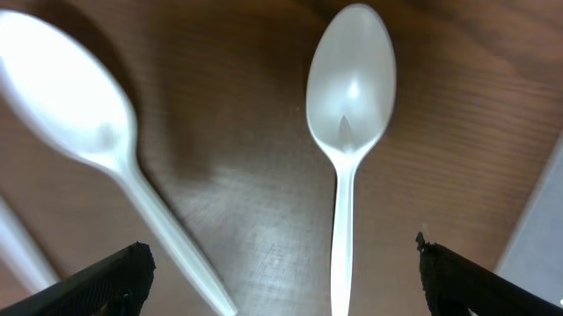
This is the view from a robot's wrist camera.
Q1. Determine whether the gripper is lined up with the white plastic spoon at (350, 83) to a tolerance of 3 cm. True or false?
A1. False.

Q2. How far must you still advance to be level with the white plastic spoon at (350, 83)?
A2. About 1.9 in.

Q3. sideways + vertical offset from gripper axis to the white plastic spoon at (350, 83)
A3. Right 1.1 in; up 1.9 in.

